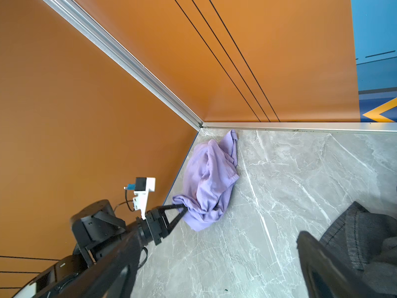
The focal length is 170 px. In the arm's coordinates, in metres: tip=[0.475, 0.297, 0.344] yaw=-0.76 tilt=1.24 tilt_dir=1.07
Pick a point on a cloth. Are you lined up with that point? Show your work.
Cloth: pixel (210, 180)
Where the gripper would land if lowered straight down: (326, 274)
Offset right in the image: about -0.208 m
Offset up in the image: about 0.205 m
Image right, in the arm's axes = (cos(yaw), sin(yaw)) = (cos(-0.76), sin(-0.76)) = (0.725, -0.689)
Image up, in the arm's axes = (-sin(yaw), cos(yaw)) = (0.689, 0.725)
Move = offset right * image right + offset up * image up = -0.208 * (0.725, -0.689) + 0.205 * (0.689, 0.725) = (-0.010, 0.292) m
Goal = tip + move = (0.475, 0.297) + (-0.010, 0.292) = (0.465, 0.589) m
Distance to move = sqrt((-0.010)^2 + 0.292^2) = 0.292 m
Lined up (within 0.02 m)? 0.292 >= 0.02, so no
